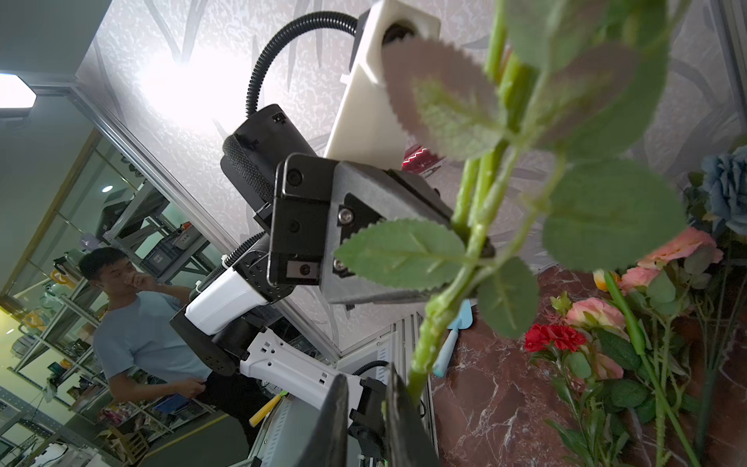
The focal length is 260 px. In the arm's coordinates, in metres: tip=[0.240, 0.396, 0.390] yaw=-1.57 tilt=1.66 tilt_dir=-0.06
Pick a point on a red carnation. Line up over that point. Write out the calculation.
Red carnation: at (564, 336)
Where the gripper would land: below the picture
Gap right in the picture ≈ 0.114 m
Gap up in the picture ≈ 0.216 m
Picture right, in the arm's axes = (cos(yaw), sin(yaw)) = (cos(-1.57), sin(-1.57)) = (0.001, -1.000)
Picture up, in the arm's axes = (-sin(yaw), cos(yaw)) = (1.000, 0.001)
Move = gap right × picture right + gap up × picture up = 0.114 × (0.001, -1.000) + 0.216 × (1.000, 0.001) = (0.216, -0.114) m
New position = tip + move = (0.240, 0.396) + (0.216, -0.114) = (0.456, 0.282) m
Distance to move = √(0.216² + (-0.114)²) = 0.244 m
Lined up already (within 0.02 m)? 0.244 ≥ 0.02, so no
